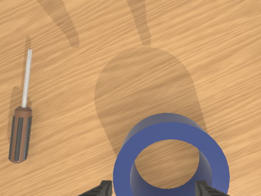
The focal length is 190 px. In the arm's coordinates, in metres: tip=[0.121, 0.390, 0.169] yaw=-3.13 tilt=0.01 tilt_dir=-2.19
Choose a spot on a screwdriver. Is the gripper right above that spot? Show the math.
Screwdriver: pixel (21, 123)
Going straight down, the gripper lands at: (152, 148)
Error right in the image ≈ -0.142 m
Error up in the image ≈ 0.036 m
Image right, in the arm's axes = (cos(yaw), sin(yaw)) = (cos(-3.13), sin(-3.13)) = (-1.000, -0.012)
Image up, in the arm's axes = (-sin(yaw), cos(yaw)) = (0.012, -1.000)
Move = error right · image right + error up · image up = -0.142 · (-1.000, -0.012) + 0.036 · (0.012, -1.000) = (0.142, -0.034) m
Target = tip + move = (0.121, 0.390) + (0.142, -0.034) = (0.263, 0.356) m
Length of the move = √(0.142² + (-0.034)²) = 0.146 m
Lined up (within 0.02 m)? 0.146 ≥ 0.02, so no
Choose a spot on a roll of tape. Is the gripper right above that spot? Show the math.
Roll of tape: pixel (166, 131)
Going straight down, the gripper lands at: (152, 148)
Error right in the image ≈ 0.011 m
Error up in the image ≈ 0.035 m
Image right, in the arm's axes = (cos(yaw), sin(yaw)) = (cos(-3.13), sin(-3.13)) = (-1.000, -0.012)
Image up, in the arm's axes = (-sin(yaw), cos(yaw)) = (0.012, -1.000)
Move = error right · image right + error up · image up = 0.011 · (-1.000, -0.012) + 0.035 · (0.012, -1.000) = (-0.011, -0.035) m
Target = tip + move = (0.121, 0.390) + (-0.011, -0.035) = (0.110, 0.355) m
Length of the move = √((-0.011)² + (-0.035)²) = 0.037 m
Lined up (within 0.02 m)? 0.037 ≥ 0.02, so no
